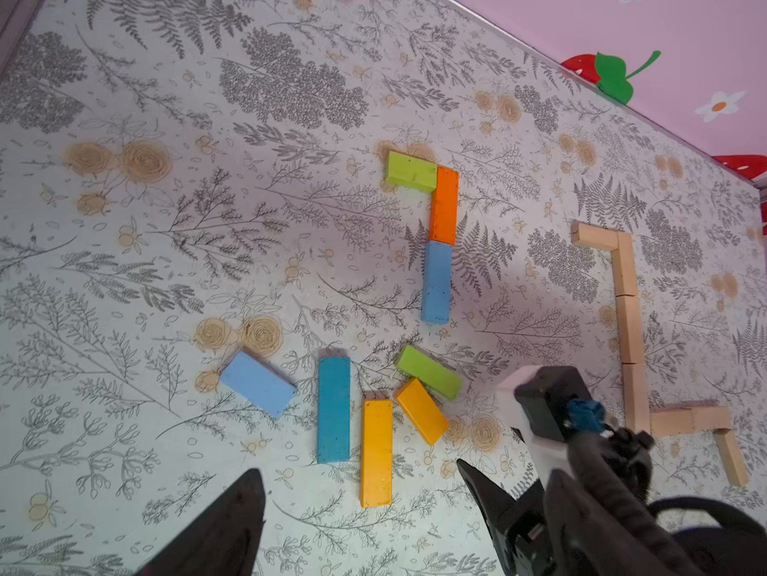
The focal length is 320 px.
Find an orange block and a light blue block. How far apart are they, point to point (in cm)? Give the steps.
Orange block: at (443, 217), depth ≈ 37.5 cm
Light blue block: at (437, 269), depth ≈ 36.1 cm
Gap in the image plane ≈ 5.9 cm
Depth gap = 37.5 − 36.1 = 1.4 cm
Total distance = √(gap in the image plane² + depth gap²) = √(5.9² + 1.4²) = 6.1 cm
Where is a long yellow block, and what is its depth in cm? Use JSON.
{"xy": [377, 409], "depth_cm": 31.4}
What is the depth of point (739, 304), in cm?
56.6
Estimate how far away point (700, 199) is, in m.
0.579
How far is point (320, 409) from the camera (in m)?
0.297
